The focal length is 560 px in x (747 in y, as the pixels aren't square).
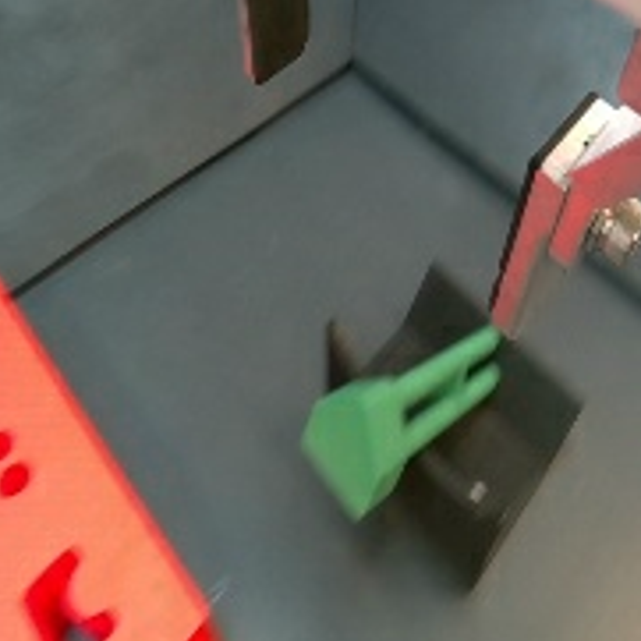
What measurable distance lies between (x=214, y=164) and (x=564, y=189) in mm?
421

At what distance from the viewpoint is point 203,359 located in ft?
1.285

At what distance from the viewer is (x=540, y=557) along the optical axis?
12.79 inches

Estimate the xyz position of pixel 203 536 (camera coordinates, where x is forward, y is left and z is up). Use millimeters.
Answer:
(334, 68, -94)

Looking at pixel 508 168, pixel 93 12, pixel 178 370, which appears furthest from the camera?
pixel 508 168

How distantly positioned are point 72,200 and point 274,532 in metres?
0.248

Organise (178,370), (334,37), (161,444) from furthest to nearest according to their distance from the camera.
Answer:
(334,37)
(178,370)
(161,444)

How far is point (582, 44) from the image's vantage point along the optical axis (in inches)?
16.96

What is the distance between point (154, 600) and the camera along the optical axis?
10.54 inches

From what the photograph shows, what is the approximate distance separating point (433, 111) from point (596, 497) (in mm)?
285

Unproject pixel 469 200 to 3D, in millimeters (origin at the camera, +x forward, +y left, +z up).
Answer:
(465, -127, 77)

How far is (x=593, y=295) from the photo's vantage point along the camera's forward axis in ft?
1.364

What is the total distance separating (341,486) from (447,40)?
1.185ft

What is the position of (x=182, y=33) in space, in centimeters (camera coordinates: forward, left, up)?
(46.0, 11.6, 18.1)

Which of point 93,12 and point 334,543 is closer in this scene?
point 334,543

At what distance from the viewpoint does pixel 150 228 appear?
1.478ft

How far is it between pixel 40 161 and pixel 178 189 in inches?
4.12

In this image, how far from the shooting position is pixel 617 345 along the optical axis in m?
0.395

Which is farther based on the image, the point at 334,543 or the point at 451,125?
the point at 451,125

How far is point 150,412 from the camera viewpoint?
372mm

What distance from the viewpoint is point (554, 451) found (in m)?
0.339

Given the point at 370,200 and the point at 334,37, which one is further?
the point at 334,37

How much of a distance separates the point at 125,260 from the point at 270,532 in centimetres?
20.3
